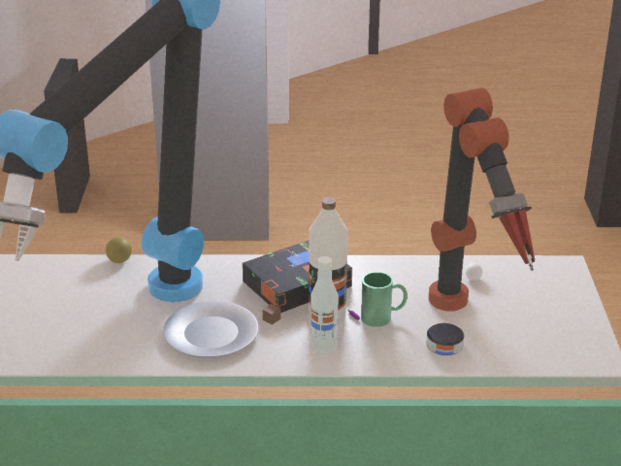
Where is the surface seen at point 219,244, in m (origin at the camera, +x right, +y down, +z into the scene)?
(-0.337, 0.041, 4.171)

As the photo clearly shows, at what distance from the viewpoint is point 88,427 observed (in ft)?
6.93

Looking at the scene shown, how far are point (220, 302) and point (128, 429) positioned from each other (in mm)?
609

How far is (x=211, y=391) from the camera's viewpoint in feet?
11.26

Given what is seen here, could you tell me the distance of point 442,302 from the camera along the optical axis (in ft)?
8.73

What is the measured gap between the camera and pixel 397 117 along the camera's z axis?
16.809ft

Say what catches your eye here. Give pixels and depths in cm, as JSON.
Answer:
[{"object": "mug", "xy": [378, 298], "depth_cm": 257.7}, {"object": "bottle", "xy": [332, 247], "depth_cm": 250.9}]

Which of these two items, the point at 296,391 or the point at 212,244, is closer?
the point at 296,391

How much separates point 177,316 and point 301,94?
9.376 ft

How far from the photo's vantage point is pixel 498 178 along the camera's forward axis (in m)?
2.36

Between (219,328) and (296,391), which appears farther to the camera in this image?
(296,391)

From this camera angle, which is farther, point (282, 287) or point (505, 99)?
point (505, 99)

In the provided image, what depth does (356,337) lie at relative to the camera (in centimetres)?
258.2

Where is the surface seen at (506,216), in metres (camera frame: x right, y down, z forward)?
(0.409, -0.033, 2.345)

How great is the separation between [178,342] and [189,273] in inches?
9.12

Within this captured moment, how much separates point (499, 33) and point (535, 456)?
4215mm

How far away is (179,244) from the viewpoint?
8.602 ft

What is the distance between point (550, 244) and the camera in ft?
13.72
